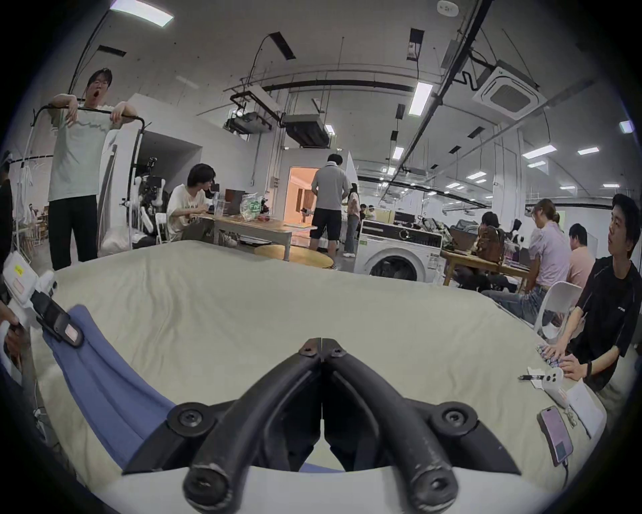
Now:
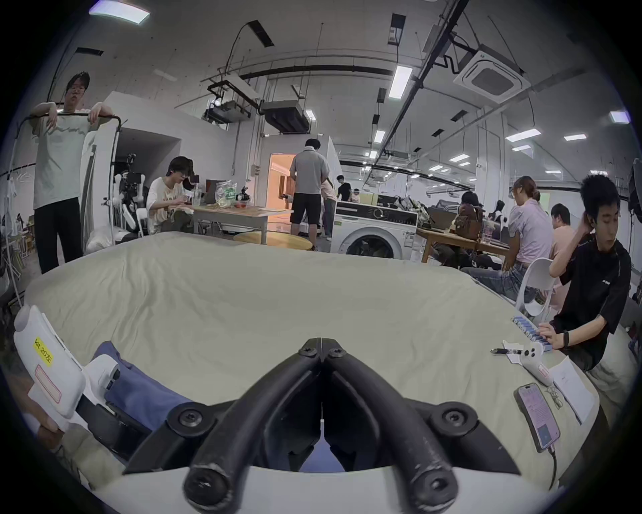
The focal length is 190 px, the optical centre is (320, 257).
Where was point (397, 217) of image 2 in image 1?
[422, 238]
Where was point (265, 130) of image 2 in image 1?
[286, 143]
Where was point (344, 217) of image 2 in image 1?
[370, 236]
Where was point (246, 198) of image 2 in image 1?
[265, 210]
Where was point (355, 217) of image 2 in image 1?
[380, 237]
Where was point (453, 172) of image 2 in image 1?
[469, 190]
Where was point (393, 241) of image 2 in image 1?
[417, 263]
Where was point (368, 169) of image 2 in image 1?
[385, 185]
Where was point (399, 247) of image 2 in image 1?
[422, 269]
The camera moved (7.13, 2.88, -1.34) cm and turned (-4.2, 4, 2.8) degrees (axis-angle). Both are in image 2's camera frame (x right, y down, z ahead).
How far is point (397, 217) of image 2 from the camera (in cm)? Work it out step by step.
In image 1: (422, 238)
Lens distortion: too large to triangulate
Depth by eye ≈ 119.6 cm
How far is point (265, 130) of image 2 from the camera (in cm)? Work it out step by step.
In image 1: (286, 143)
Lens distortion: too large to triangulate
Depth by eye ≈ 553.7 cm
